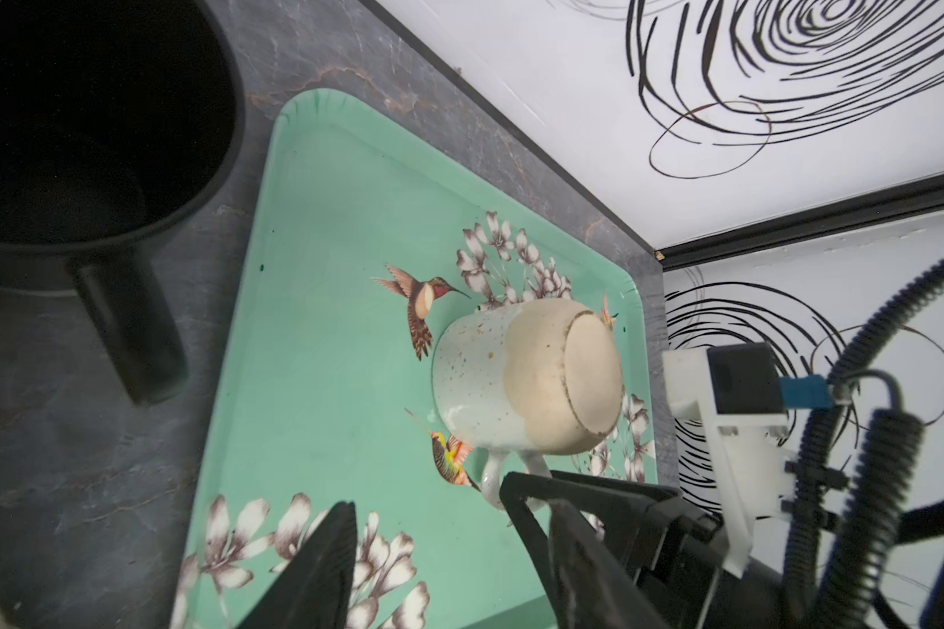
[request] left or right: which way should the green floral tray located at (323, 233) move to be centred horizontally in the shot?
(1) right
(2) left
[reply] (1) right
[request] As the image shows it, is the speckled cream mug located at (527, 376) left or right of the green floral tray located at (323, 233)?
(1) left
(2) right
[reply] (2) right
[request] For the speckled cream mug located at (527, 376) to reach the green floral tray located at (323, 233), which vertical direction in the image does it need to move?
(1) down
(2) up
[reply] (2) up
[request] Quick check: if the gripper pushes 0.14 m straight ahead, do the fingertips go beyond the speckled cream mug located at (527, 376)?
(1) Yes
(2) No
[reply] (1) Yes
